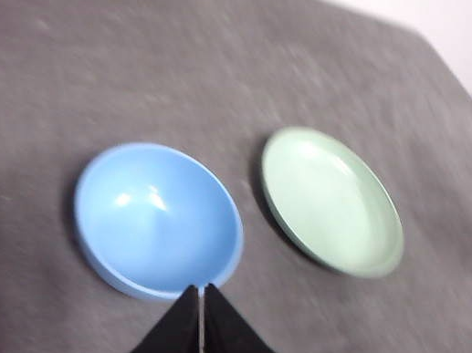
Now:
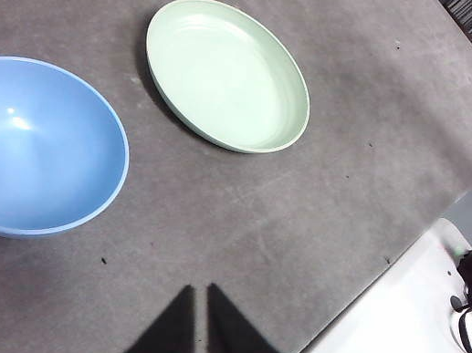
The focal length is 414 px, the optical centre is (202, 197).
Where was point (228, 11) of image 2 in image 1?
[334, 145]
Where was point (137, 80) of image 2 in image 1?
[247, 186]
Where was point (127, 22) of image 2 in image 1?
[248, 139]
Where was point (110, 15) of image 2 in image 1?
[235, 131]
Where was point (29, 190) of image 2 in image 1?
[147, 256]
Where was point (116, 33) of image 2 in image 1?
[237, 145]
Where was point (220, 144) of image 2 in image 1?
[313, 257]
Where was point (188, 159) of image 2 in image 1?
[281, 263]
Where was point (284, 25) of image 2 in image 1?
[380, 166]
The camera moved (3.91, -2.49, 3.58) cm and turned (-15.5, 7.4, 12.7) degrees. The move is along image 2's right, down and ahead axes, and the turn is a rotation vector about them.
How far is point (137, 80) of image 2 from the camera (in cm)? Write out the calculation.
In image 1: (247, 186)
Lens distortion: small
Corrected for the turn = (247, 186) rotated by (15.5, -7.4, -12.7) degrees = (178, 67)
Disparity in x = 178 − 137 = 41 px
Pixels from centre = 178 − 202 = -24 px
Depth = (focal length × move right − pixels from centre × move ahead) / disparity = (414 × 3.91 − (-24) × 3.58) / 41 = (1618.74 − (-85.92)) / 41 = 1704.66 / 41 = 41.6 cm
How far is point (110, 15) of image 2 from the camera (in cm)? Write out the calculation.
In image 1: (235, 131)
Lens distortion: small
Corrected for the turn = (235, 131) rotated by (15.5, -7.4, -12.7) degrees = (152, 8)
Disparity in x = 152 − 110 = 42 px
Pixels from centre = 152 − 202 = -50 px
Depth = (focal length × move right − pixels from centre × move ahead) / disparity = (414 × 3.91 − (-50) × 3.58) / 42 = (1618.74 − (-179)) / 42 = 1797.74 / 42 = 42.8 cm
